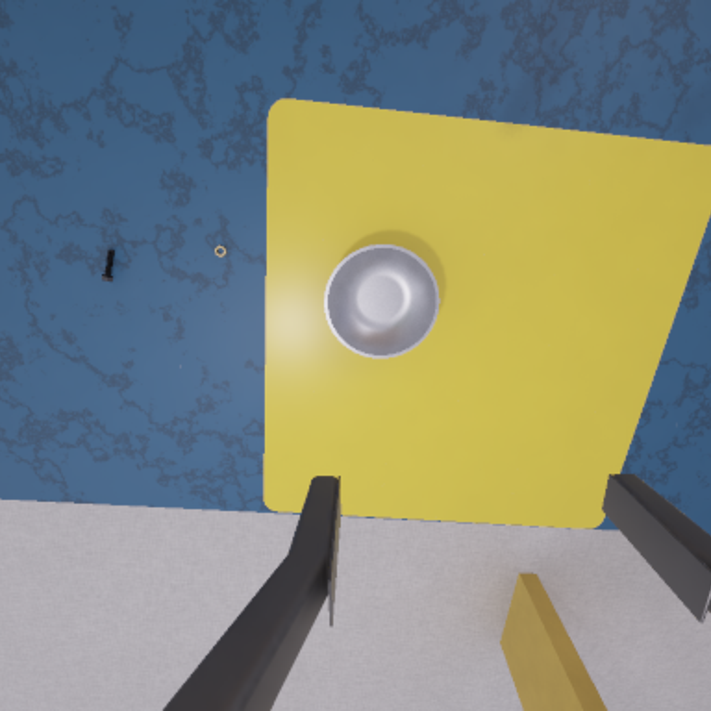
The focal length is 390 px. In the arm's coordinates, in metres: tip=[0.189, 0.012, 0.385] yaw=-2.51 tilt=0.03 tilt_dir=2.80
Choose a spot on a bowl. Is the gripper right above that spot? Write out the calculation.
Bowl: at (382, 300)
Going straight down, the gripper lands at: (388, 299)
Error right in the picture ≈ -0.006 m
Error up in the picture ≈ -0.002 m
Picture right, in the arm's axes = (cos(yaw), sin(yaw)) = (cos(-2.51), sin(-2.51)) = (-0.807, -0.590)
Picture up, in the arm's axes = (-sin(yaw), cos(yaw)) = (0.590, -0.807)
Move = error right × picture right + error up × picture up = -0.006 × (-0.807, -0.590) + (-0.002) × (0.590, -0.807) = (0.004, 0.005) m
Goal = tip + move = (0.189, 0.012) + (0.004, 0.005) = (0.193, 0.017) m
Distance to move = √(0.004² + 0.005²) = 0.006 m
Lined up (within 0.02 m)? 0.006 < 0.02, so yes
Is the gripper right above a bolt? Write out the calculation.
Bolt: at (108, 265)
Going straight down, the gripper lands at: (388, 299)
Error right in the picture ≈ -0.270 m
Error up in the picture ≈ 0.036 m
Picture right, in the arm's axes = (cos(yaw), sin(yaw)) = (cos(-2.51), sin(-2.51)) = (-0.807, -0.590)
Picture up, in the arm's axes = (-sin(yaw), cos(yaw)) = (0.590, -0.807)
Move = error right × picture right + error up × picture up = -0.270 × (-0.807, -0.590) + 0.036 × (0.590, -0.807) = (0.239, 0.130) m
Goal = tip + move = (0.189, 0.012) + (0.239, 0.130) = (0.428, 0.142) m
Distance to move = √(0.239² + 0.130²) = 0.272 m
Lined up (within 0.02 m)? 0.272 ≥ 0.02, so no
